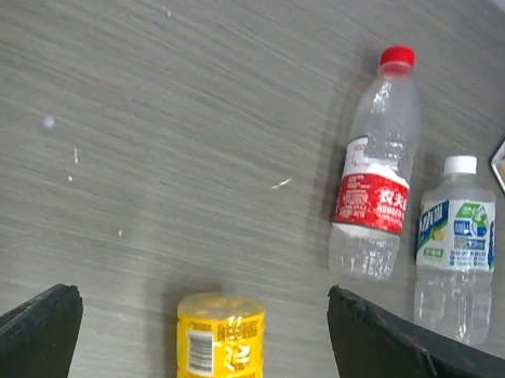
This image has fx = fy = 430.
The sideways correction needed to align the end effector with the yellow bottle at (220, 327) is 1 cm to the right.
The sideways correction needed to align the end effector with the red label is 15 cm to the right.
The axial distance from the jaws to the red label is 19 cm.
